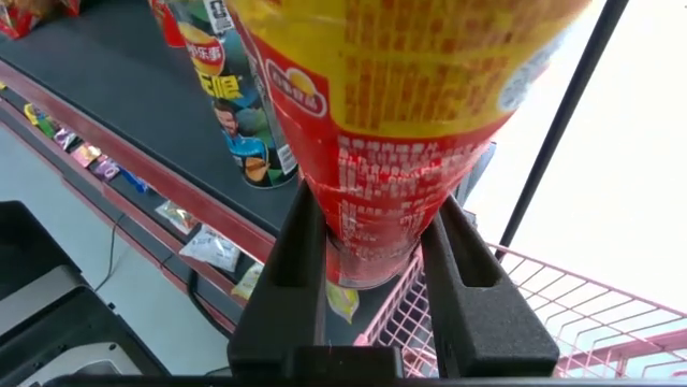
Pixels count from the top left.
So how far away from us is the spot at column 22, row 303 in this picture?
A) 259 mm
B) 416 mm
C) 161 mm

B)

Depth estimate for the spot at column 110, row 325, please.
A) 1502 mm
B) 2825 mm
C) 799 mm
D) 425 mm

D)

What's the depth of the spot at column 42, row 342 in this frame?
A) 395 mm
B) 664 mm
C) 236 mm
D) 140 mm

A)

